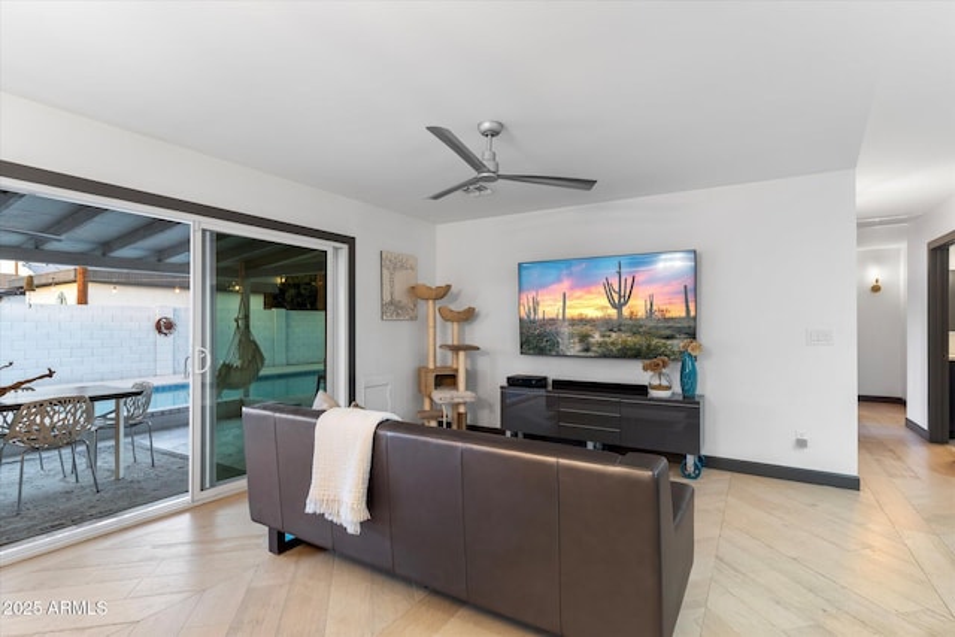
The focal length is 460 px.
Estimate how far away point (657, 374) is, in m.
3.79
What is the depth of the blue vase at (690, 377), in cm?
373.2
